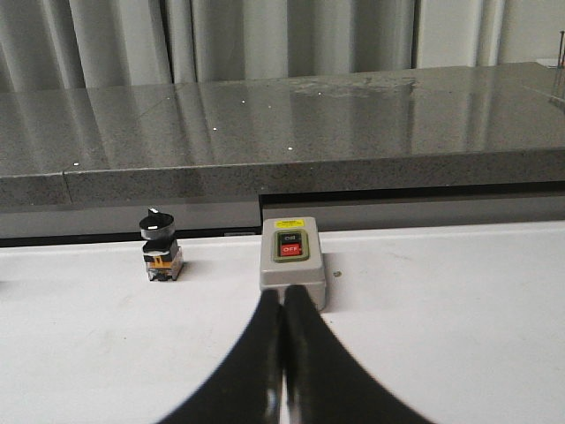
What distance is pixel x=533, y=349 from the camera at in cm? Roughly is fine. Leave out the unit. 35
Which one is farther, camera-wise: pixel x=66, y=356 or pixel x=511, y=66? pixel x=511, y=66
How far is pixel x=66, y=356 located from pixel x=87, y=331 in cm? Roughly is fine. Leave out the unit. 3
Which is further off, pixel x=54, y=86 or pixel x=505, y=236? pixel x=54, y=86
